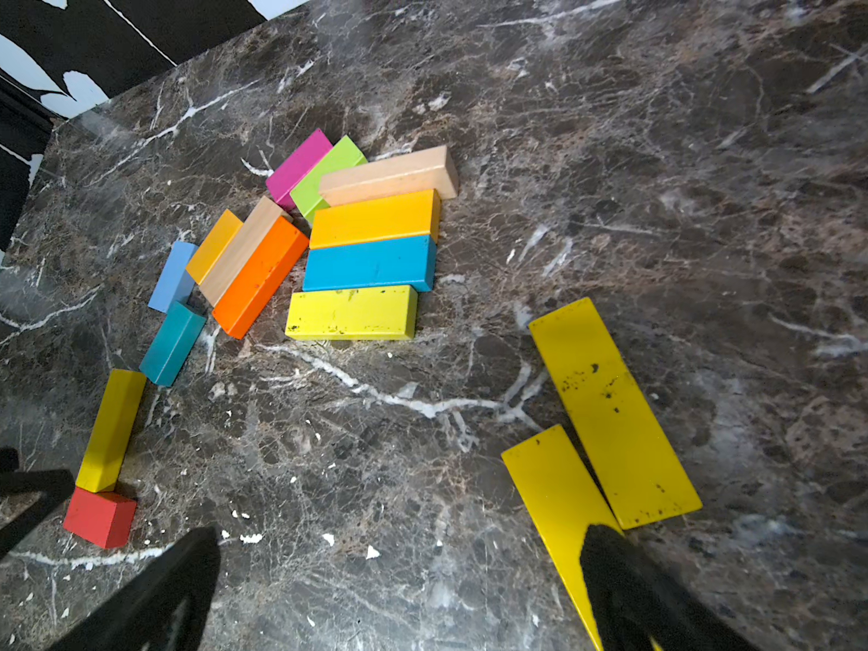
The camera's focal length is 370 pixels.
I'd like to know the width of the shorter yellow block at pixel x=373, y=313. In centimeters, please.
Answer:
3.0
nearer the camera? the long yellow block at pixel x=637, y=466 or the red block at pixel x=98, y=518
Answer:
long yellow block
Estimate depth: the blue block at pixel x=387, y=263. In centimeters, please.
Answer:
22.7
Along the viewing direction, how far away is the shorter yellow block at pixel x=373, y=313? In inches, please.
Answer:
8.7
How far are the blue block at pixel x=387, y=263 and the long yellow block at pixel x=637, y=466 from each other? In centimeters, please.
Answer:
15.8
